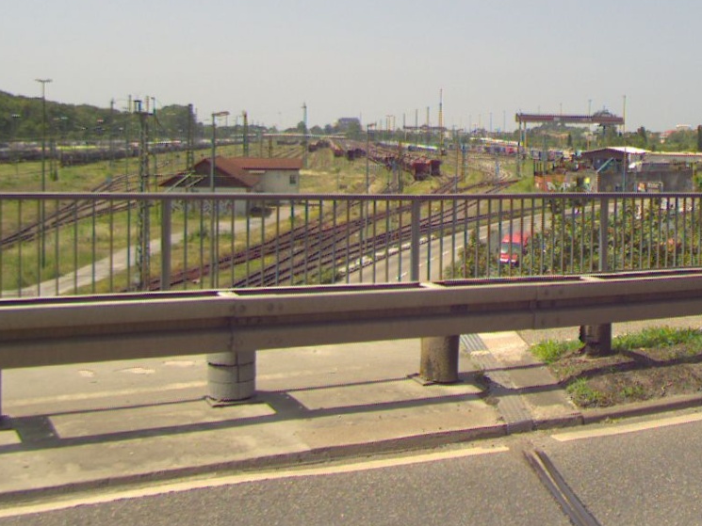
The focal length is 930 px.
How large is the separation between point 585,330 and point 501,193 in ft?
9.87

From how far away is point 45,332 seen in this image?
5039 millimetres

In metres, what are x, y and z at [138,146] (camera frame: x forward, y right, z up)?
(53.26, -11.57, 6.31)

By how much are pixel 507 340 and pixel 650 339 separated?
1.11 metres

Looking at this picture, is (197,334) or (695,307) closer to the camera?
(197,334)

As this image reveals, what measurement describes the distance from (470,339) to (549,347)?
655mm

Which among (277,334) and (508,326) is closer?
(277,334)

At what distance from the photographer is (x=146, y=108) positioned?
175 ft

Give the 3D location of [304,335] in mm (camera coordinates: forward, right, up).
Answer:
(5501, -253, -393)

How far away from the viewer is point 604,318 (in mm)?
6366

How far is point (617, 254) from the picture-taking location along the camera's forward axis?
1224cm

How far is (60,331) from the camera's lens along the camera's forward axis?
5030 millimetres

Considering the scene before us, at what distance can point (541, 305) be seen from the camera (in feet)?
20.2

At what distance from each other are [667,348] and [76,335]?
407 centimetres

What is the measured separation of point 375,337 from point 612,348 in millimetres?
2128

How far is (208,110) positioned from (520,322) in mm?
40157

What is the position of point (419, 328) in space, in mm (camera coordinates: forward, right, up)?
(5755, 430, -387)

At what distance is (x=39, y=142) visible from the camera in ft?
215

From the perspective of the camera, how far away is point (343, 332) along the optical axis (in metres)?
5.56

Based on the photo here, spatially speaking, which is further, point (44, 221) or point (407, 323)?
point (44, 221)

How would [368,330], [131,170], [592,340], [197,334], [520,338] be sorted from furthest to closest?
1. [131,170]
2. [520,338]
3. [592,340]
4. [368,330]
5. [197,334]

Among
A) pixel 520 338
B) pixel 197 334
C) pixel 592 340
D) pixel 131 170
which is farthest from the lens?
pixel 131 170

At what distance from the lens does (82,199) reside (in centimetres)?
786
